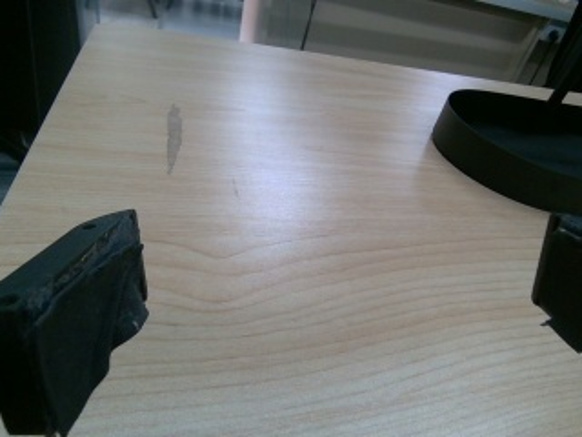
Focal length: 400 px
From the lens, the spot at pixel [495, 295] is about 19.3 cm away.
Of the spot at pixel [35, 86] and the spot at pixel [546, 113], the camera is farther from the spot at pixel [35, 86].
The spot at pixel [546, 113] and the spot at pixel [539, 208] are 17.0 cm apart.
